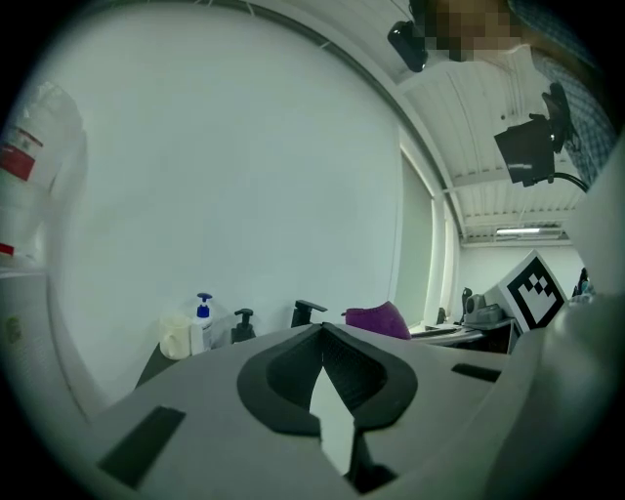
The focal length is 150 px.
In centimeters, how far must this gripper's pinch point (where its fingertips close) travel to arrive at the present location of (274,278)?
38.5

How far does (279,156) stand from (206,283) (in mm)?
480

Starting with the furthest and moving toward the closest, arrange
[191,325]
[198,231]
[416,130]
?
1. [416,130]
2. [198,231]
3. [191,325]

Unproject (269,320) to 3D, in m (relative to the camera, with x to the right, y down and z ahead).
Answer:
(-0.154, 0.234, 0.450)

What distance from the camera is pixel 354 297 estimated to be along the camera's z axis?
0.676 m

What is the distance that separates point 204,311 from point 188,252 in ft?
0.531

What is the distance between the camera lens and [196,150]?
321 millimetres

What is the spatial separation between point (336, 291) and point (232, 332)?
1.369ft

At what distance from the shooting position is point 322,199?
0.573 meters

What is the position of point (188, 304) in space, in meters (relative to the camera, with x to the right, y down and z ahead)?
(-0.350, 0.149, 0.321)

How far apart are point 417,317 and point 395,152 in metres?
2.005

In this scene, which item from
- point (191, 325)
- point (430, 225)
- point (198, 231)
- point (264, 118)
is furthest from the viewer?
point (430, 225)

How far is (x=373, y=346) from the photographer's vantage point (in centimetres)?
6.6

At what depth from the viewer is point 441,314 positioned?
81.15 inches

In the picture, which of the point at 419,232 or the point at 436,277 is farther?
the point at 436,277

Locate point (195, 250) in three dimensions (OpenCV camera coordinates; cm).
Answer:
(-32.6, 0.0, 33.8)

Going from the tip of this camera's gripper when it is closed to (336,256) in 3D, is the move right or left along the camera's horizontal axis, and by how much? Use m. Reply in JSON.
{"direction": "right", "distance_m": 0.080}

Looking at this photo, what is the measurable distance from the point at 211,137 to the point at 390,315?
62.3 cm

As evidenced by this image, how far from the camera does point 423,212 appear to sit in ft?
5.598

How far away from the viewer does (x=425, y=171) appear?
1610 millimetres

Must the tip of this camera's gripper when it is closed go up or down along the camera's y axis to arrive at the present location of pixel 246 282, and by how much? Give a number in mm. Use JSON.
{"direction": "down", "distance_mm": 45}

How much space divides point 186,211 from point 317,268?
18.42 inches

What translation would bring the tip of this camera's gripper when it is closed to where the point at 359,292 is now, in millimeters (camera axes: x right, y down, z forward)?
(211, 155, 588)

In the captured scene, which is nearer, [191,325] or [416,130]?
[191,325]

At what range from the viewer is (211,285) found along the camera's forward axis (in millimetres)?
360

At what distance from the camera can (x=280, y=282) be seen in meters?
0.477

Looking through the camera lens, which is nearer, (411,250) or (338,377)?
(338,377)
